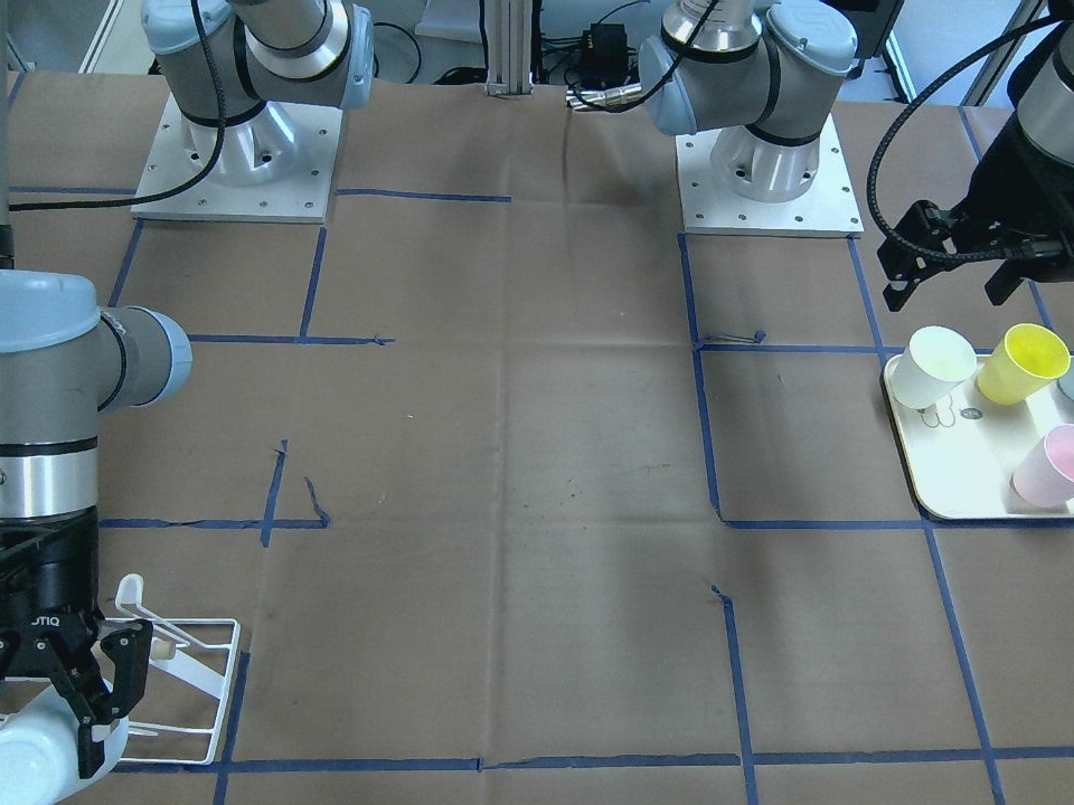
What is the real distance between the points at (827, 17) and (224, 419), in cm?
86.6
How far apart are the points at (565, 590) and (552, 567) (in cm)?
2.9
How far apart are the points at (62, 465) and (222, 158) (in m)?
0.69
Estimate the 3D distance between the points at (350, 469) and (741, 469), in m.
0.45
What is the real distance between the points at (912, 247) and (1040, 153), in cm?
9.8
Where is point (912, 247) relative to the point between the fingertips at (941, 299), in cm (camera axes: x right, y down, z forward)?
-6.2, -2.5, -8.4
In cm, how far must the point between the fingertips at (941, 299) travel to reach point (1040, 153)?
17.3
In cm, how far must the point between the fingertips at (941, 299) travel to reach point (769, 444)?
31.3
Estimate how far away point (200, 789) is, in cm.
71.0
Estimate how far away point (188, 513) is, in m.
0.84
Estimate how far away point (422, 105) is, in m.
1.17
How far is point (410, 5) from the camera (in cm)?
236.1
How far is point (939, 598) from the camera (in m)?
0.83
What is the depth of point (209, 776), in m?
0.72
